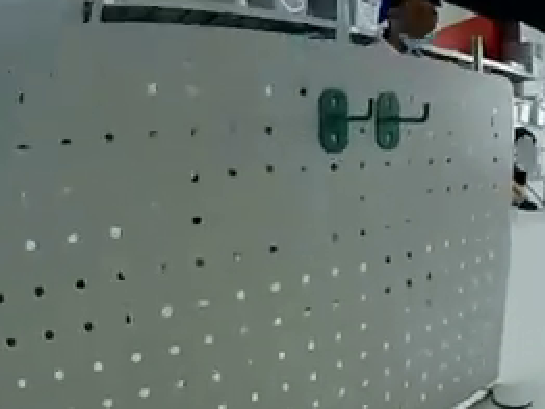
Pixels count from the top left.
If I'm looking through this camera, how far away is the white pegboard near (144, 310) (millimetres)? 253 mm.
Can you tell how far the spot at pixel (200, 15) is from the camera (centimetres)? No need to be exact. 228 cm.
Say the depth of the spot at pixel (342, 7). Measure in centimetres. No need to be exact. 257 cm.
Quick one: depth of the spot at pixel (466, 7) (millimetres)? 4217 mm.
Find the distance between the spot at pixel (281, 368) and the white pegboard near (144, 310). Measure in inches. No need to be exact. 4 in.
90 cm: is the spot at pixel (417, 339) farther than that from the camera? Nope.
